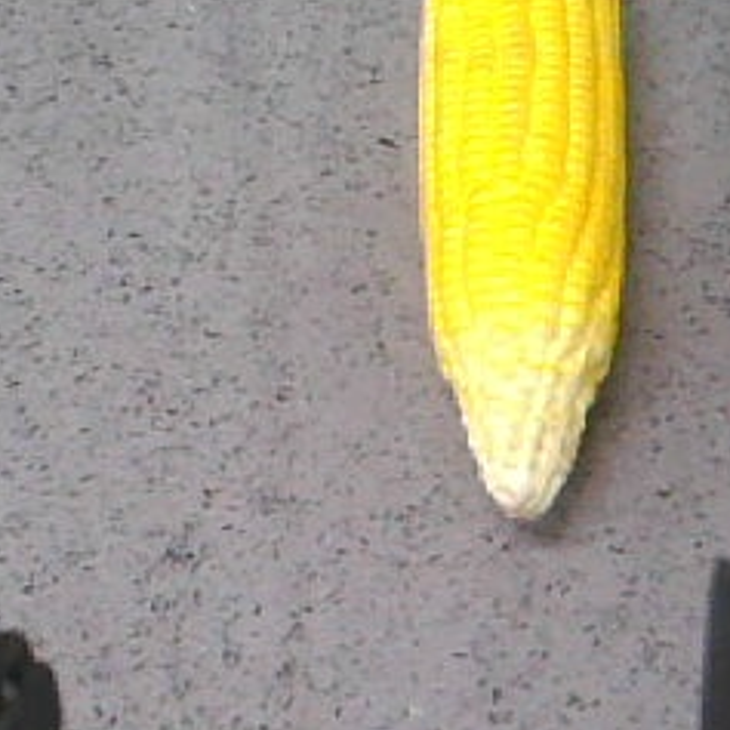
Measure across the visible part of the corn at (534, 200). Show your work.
True size ≈ 4.4 cm
Opposite edges: (423, 200), (623, 200)
Size in the image = 623 − 423 = 200 px
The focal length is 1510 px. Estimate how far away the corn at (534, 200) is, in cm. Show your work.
Depth = focal length × true size / size in the image = 1510 × 4.4 / 200 = 33.2 cm
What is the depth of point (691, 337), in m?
0.353
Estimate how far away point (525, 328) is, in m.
0.308
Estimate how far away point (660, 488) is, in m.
0.326
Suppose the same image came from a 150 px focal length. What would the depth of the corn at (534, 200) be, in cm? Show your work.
Depth = focal length × true size / size in the image = 150 × 4.4 / 200 = 3.3 cm
